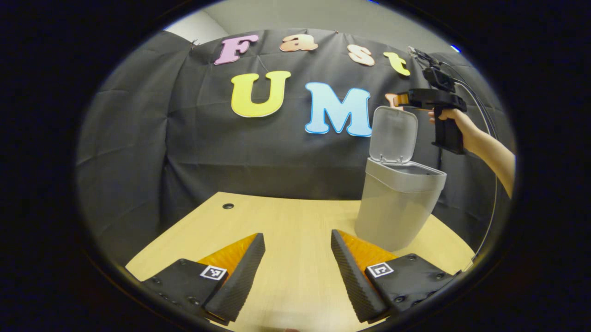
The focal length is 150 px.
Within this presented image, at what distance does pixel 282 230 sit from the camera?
50.5 cm

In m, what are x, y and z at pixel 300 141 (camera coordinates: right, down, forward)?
(0.035, -0.162, 0.735)

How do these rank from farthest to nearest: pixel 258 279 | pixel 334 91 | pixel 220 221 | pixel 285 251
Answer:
pixel 334 91 > pixel 220 221 > pixel 285 251 > pixel 258 279

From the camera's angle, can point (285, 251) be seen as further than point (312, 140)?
No

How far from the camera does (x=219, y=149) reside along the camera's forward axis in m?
0.736

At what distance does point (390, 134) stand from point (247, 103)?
693mm

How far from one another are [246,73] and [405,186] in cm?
94.5

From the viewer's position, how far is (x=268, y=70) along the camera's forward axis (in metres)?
0.650

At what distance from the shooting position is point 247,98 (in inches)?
26.78

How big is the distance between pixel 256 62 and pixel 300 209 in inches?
38.53

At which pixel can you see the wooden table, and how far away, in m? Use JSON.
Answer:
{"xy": [295, 221], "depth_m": 0.572}

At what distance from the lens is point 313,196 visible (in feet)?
2.630

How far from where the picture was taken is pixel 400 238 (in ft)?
1.044

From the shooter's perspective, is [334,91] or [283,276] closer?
[283,276]

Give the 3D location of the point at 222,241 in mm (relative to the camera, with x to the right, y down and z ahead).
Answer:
(-241, 277, 403)

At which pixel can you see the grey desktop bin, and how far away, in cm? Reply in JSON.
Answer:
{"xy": [396, 207], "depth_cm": 29.6}

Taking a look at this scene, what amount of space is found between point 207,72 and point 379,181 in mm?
1120

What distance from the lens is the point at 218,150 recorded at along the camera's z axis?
73.6 centimetres

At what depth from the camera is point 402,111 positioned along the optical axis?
371mm

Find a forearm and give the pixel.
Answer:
(497, 157)
